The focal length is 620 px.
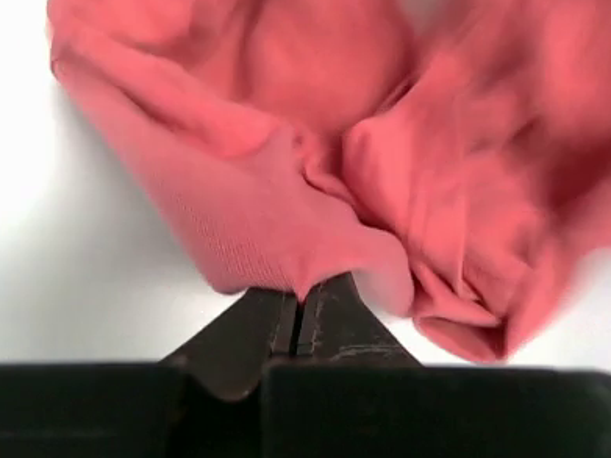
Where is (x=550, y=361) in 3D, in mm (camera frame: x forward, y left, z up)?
(390, -157, -85)

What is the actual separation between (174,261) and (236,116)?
0.085 m

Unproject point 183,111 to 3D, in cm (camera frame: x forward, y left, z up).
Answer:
(24.0, 4.7, 4.6)

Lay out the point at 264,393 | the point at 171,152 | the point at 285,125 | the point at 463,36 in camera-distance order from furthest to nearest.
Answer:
1. the point at 463,36
2. the point at 285,125
3. the point at 171,152
4. the point at 264,393

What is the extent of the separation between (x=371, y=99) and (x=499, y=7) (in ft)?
0.253

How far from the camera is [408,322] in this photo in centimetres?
32.6

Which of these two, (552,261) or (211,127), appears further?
(552,261)

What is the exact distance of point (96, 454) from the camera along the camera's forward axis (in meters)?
0.033

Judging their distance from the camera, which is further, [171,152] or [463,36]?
[463,36]

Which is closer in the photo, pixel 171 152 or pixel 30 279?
pixel 171 152

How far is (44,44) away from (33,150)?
45mm

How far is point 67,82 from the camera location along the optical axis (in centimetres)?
23.7

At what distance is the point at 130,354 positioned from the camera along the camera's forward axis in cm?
29.6

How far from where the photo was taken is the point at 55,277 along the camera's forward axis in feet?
0.913

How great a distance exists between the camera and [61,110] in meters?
0.265

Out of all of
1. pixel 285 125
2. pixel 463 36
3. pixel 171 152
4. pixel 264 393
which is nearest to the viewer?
pixel 264 393

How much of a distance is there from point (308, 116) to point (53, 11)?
11.4 cm

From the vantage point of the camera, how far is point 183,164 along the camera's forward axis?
218 millimetres

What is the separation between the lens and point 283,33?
0.271m

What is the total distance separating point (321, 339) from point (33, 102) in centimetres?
21.9

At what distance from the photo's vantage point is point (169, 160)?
0.220 meters

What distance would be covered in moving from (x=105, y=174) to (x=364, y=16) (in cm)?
13.8

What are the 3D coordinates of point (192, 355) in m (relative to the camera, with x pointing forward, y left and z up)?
(0.085, 0.015, -0.017)
